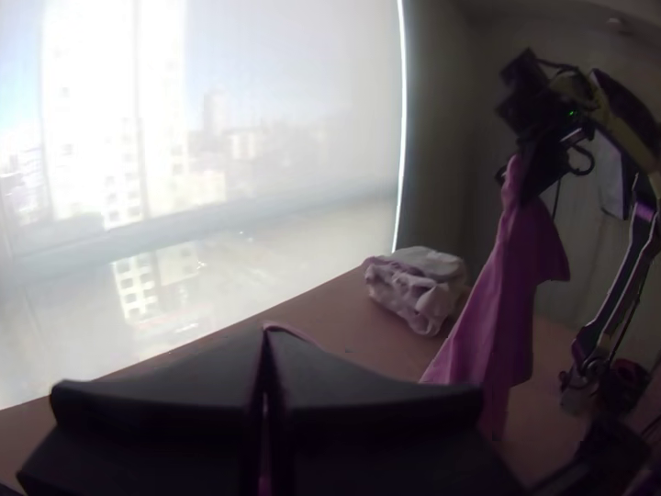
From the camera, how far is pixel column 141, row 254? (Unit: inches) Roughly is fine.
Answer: About 24 inches from the camera.
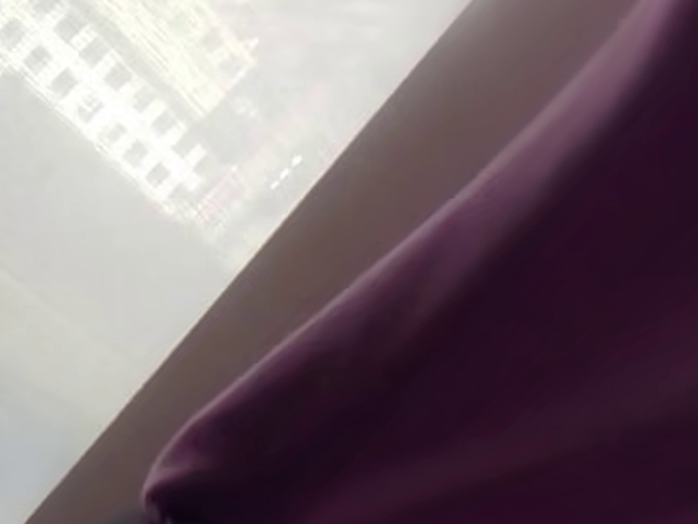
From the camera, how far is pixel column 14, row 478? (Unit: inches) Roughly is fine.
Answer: About 14 inches from the camera.
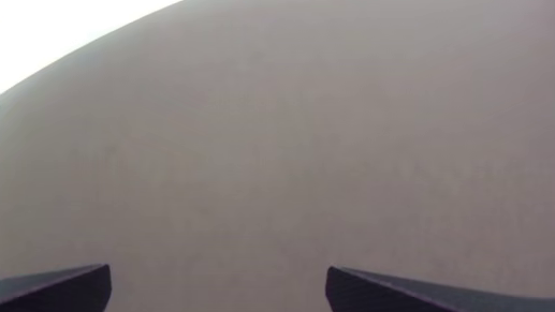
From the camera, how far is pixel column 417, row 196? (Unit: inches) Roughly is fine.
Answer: About 11 inches from the camera.
